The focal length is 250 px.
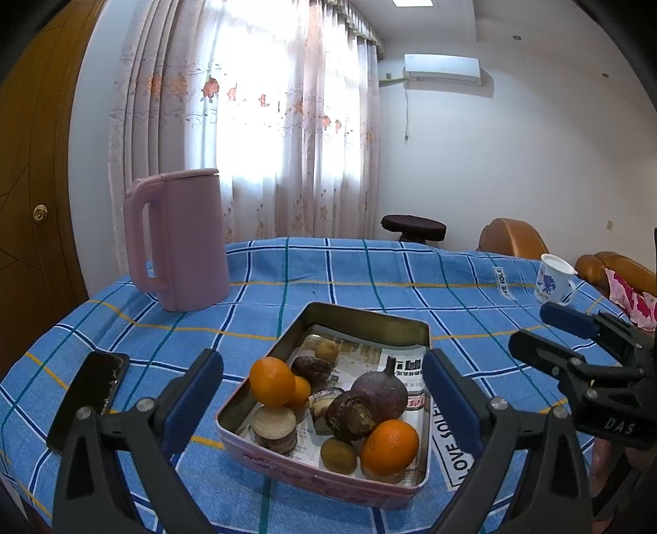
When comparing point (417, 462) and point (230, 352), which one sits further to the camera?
point (230, 352)

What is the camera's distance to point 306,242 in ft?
1.614

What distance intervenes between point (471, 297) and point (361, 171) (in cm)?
198.6

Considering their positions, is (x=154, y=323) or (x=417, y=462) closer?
(x=417, y=462)

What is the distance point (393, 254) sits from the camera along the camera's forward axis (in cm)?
48.0

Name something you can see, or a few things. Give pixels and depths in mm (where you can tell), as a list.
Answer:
- black phone [88,398]
- dark purple round fruit [380,387]: 181 mm
- pink metal tin [304,479]: 125 mm
- blue checked tablecloth [369,279]: 456 mm
- orange [272,381]: 168 mm
- pink kettle [176,242]: 316 mm

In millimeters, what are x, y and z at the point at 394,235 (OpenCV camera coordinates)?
(749, -464, 2455)

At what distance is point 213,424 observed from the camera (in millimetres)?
180

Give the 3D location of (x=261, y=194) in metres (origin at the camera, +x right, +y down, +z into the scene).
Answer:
(-0.313, -0.454, 1.230)

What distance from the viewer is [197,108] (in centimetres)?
77.5

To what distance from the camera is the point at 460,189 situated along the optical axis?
2.125 metres

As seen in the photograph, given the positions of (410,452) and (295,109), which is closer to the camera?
(410,452)

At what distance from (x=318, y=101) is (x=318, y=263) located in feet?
4.747

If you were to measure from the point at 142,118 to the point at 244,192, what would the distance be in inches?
26.15

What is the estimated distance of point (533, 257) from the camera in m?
1.038

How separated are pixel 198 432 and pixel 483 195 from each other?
8.913 feet

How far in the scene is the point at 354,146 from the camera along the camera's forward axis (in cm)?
195.4

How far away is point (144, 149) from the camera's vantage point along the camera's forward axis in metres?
0.621
